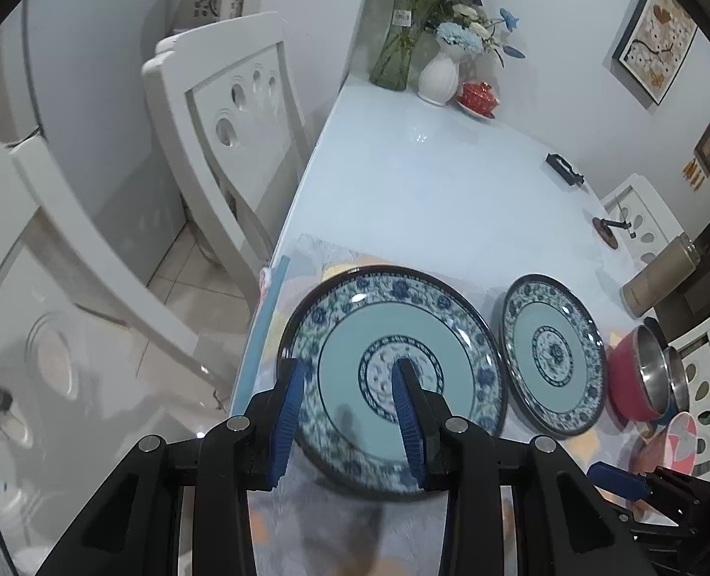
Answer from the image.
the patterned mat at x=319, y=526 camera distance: 14.0 cm.
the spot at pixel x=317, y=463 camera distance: 15.1 cm.
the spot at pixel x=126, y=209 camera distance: 70.1 cm.
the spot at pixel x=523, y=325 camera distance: 26.2 cm.
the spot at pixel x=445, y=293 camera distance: 24.4 cm.
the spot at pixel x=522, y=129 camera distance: 71.8 cm.
